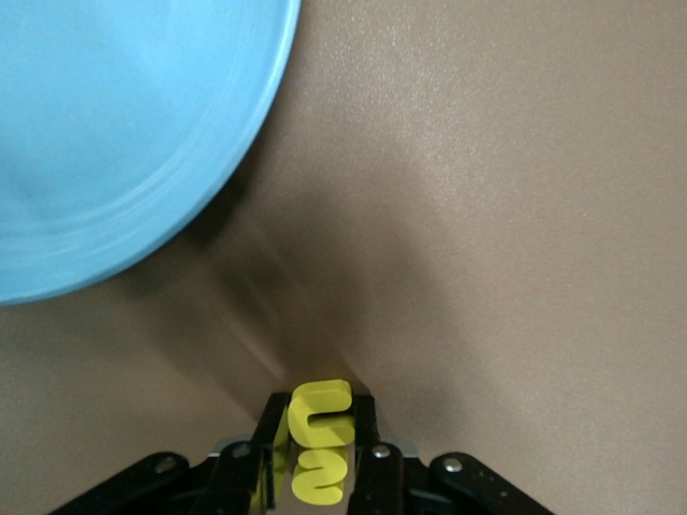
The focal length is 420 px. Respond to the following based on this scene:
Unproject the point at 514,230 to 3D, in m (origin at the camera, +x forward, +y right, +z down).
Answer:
(0.139, 0.056, -0.011)

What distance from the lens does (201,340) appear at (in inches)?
5.87

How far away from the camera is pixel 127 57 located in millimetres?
121

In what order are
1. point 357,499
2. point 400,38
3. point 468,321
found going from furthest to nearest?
point 468,321 > point 400,38 > point 357,499

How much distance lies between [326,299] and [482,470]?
0.230 feet

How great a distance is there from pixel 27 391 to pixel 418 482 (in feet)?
0.476

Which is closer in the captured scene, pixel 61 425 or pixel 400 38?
pixel 400 38

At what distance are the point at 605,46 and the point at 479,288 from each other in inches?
3.30

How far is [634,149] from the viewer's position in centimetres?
13.3

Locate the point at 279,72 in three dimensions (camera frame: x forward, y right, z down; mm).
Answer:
(104, -17, -48)

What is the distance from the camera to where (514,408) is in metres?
0.155

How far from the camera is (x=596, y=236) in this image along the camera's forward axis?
140 mm

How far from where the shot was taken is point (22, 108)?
0.124 meters

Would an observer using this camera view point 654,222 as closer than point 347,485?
Yes

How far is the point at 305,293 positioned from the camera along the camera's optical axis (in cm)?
14.5

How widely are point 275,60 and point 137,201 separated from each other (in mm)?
60

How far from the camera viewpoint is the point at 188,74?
0.121 metres

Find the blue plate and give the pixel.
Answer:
[107,140]
